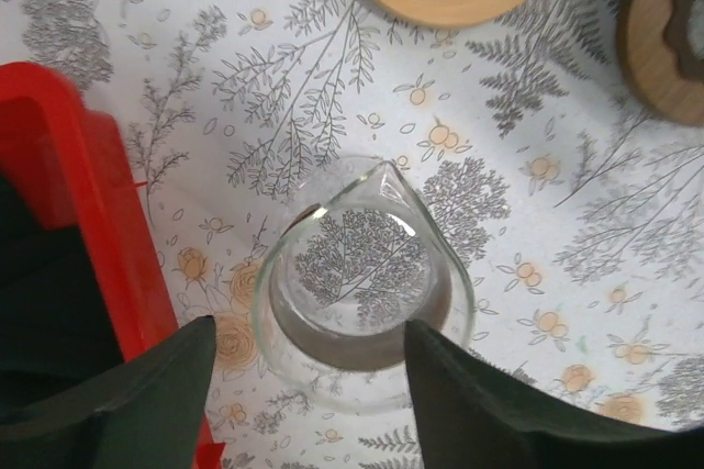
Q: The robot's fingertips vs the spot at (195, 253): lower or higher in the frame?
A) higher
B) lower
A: B
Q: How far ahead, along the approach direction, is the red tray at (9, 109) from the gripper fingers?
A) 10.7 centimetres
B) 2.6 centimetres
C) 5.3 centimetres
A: A
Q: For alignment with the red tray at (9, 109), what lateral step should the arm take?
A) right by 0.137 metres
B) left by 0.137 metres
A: B
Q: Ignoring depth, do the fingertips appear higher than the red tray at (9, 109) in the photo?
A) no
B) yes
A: A
